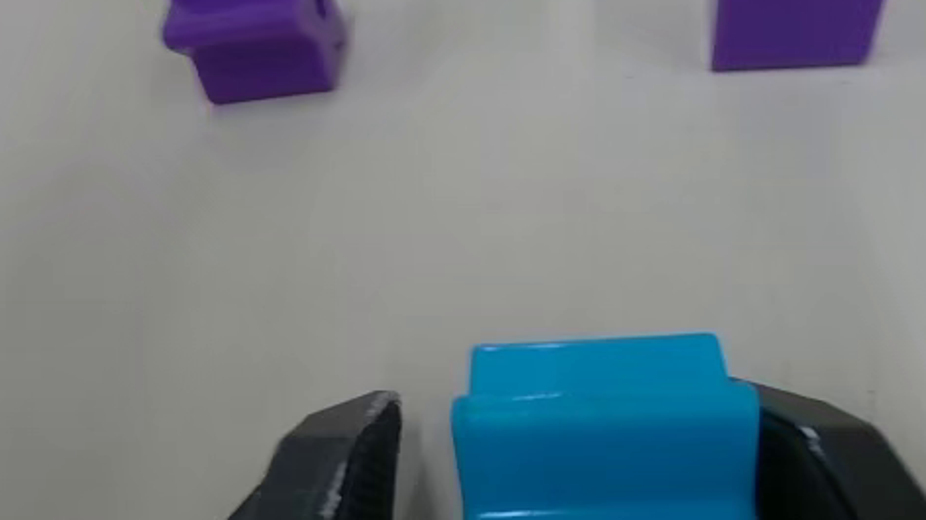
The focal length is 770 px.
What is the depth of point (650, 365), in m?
0.089
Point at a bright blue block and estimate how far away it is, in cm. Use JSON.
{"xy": [609, 479], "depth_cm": 8.2}
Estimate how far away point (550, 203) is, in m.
0.133
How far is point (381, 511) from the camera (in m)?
0.095
